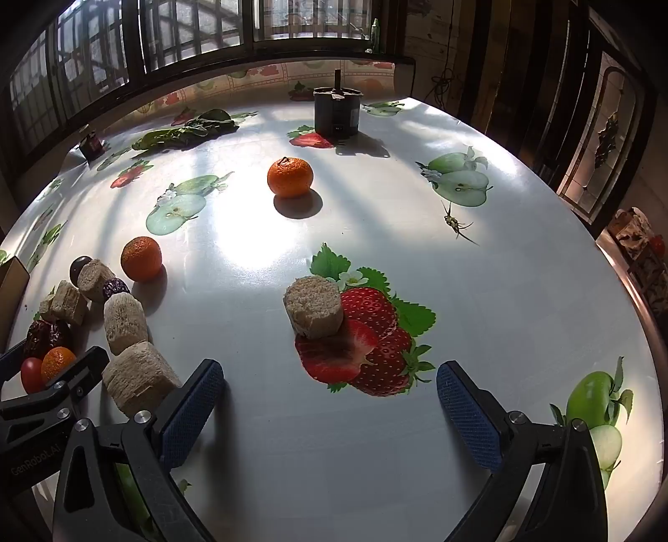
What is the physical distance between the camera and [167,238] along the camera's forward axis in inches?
6.66

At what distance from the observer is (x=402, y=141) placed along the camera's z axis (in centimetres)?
27.9

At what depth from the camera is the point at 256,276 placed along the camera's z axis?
147mm

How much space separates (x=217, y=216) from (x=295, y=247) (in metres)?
0.076

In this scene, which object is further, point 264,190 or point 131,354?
point 264,190

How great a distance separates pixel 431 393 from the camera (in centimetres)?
10.7

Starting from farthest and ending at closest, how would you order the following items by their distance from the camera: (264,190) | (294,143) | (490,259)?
(294,143), (264,190), (490,259)

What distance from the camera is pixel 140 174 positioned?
0.811 ft

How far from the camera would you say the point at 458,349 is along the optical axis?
0.120m

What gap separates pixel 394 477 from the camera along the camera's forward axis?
0.277ft

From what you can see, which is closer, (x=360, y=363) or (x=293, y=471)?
(x=293, y=471)

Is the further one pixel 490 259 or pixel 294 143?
pixel 294 143

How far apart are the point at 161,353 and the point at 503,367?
188mm

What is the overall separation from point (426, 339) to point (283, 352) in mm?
72

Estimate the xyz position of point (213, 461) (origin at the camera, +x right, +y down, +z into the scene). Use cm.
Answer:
(-5.2, 7.7, 8.6)

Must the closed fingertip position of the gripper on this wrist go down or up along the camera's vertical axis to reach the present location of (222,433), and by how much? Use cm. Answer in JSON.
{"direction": "down", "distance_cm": 2.9}

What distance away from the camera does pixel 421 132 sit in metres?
0.286

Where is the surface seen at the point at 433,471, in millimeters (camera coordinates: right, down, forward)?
(46, 81, 84)

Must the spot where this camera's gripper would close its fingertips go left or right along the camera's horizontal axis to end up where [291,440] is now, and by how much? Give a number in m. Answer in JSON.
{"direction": "left", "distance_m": 0.018}

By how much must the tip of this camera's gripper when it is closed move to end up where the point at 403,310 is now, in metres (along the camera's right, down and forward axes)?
(0.038, -0.024, 0.005)

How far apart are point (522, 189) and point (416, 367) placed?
19.3cm

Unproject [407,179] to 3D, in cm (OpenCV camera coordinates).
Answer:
(7.3, -10.3, 21.9)

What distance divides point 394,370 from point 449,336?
38 mm

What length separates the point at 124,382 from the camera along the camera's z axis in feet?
0.253

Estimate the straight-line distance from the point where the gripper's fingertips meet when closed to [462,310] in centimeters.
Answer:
8.0

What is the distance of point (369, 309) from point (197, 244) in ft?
0.417

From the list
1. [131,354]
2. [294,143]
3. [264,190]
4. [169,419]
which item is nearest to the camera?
[169,419]
